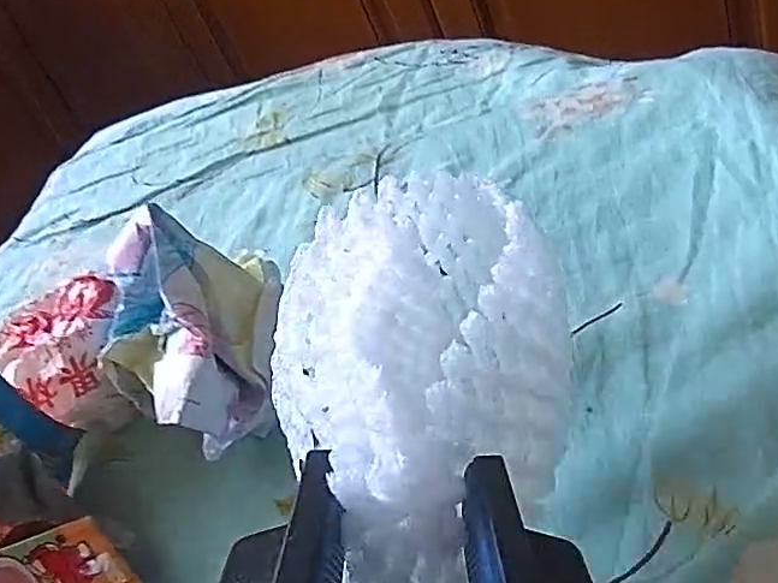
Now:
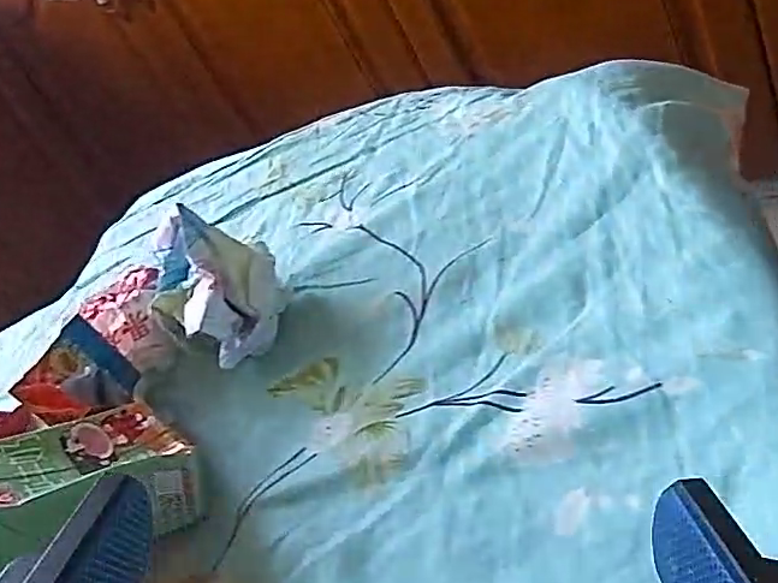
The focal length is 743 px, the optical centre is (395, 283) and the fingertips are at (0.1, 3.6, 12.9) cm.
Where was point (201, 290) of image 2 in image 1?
[180, 348]
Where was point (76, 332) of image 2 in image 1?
out of view
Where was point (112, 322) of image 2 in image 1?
[45, 366]
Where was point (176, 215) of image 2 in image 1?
[147, 222]
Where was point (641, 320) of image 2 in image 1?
out of view
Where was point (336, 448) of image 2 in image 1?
out of view
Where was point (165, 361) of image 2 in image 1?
[119, 416]
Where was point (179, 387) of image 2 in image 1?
[141, 453]
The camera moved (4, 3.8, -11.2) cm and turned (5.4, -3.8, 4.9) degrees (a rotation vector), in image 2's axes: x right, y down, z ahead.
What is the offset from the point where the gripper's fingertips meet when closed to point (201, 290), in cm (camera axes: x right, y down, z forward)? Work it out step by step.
Same point in image 1: (180, 348)
Lens distortion: small
Without the rotation = (180, 348) rotated by (-5.4, 3.8, -4.9) degrees = (239, 434)
Disparity in y = 434 − 290 = 144 px
Pixels from centre = 434 − 283 = 151 px
Depth = (focal length × move down − pixels from centre × move ahead) / disparity = (743 × 3.8 − 151 × (-11.2)) / 144 = (2823.4 − (-1691.2)) / 144 = 4514.6 / 144 = 31.4 cm
Right of the camera ≈ -8.4 cm
Down from the camera ≈ 0.3 cm
From the fingertips = (right, down, depth) − fingertips = (-8.4, 0.3, 31.4) − (0.1, 3.6, 12.9) = (-8.5, -3.3, 18.5) cm
If I closed now, would that point be between the fingertips? no
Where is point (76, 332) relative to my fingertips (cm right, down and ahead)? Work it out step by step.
Same point in image 1: out of view, so can't triangulate
Depth by eye ≈ 30.4 cm
Right of the camera ≈ -14.0 cm
Down from the camera ≈ 2.1 cm
From the fingertips = (right, down, depth) − fingertips = (-14.0, 2.1, 30.4) − (0.1, 3.6, 12.9) = (-14.1, -1.5, 17.5) cm
If I closed now, would that point be between the fingertips? no
